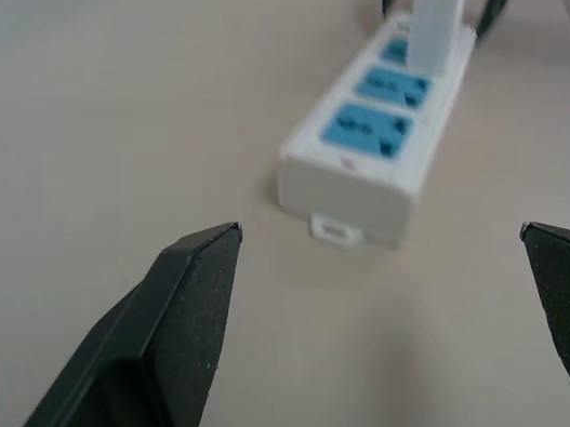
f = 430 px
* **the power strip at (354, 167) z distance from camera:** 17.2 cm
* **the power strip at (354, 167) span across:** 5.9 cm
